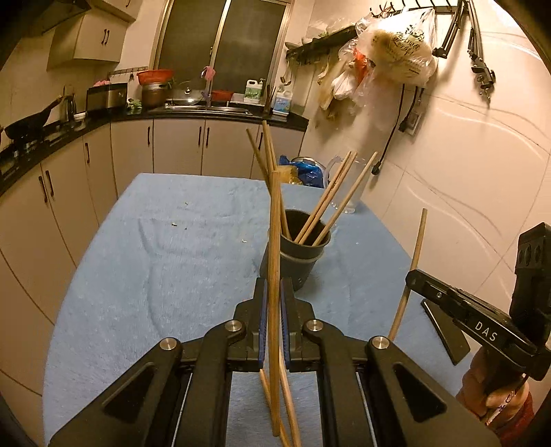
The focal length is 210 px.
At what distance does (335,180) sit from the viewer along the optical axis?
0.961 ft

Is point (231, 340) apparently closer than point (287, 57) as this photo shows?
Yes

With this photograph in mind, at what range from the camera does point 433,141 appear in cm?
47.5

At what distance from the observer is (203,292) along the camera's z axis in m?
0.272

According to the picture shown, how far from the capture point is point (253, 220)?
437 millimetres

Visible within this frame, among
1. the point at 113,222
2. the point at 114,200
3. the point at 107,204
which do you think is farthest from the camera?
the point at 114,200

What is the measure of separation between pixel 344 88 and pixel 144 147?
4.231 ft

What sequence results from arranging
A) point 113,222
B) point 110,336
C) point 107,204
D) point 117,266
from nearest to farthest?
point 110,336 → point 117,266 → point 113,222 → point 107,204

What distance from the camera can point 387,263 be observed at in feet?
1.366

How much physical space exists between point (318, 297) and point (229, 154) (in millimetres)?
1302

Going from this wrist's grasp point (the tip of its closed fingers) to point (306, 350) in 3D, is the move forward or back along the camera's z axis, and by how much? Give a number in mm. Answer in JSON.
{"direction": "back", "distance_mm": 60}

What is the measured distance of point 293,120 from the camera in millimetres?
1559

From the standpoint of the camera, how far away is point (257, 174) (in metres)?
1.533

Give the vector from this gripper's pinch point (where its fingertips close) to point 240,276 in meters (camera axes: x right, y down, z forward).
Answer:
(-0.050, 0.037, 0.180)

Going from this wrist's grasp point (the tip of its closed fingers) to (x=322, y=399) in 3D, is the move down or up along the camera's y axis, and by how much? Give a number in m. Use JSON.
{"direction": "down", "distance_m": 0.019}

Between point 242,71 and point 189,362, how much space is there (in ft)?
6.882

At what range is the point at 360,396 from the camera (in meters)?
0.044

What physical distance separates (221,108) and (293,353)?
5.635 ft

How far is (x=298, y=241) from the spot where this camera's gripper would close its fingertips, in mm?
170

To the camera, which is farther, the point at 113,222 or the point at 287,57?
the point at 287,57

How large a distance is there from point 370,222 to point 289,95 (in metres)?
1.504

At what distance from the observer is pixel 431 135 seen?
477 millimetres

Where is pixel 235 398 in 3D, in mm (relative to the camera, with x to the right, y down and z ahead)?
(-41, 178, 167)

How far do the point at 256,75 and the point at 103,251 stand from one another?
1956 millimetres

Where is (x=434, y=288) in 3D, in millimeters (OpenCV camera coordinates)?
(135, 50, 136)

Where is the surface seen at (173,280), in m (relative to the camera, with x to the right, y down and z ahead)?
(-0.144, 0.073, 0.272)

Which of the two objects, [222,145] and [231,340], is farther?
[222,145]
